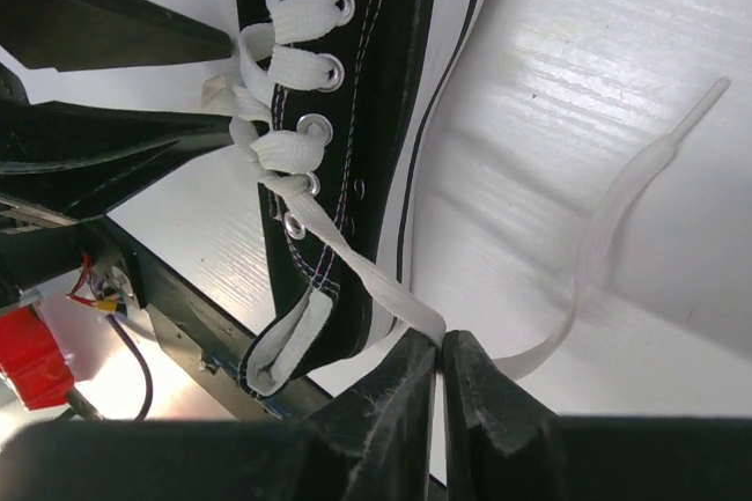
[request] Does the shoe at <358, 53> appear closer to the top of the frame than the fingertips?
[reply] Yes.
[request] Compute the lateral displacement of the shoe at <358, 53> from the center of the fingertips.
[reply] I'd say 0.021 meters left.
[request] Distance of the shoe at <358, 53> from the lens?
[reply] About 0.130 meters.
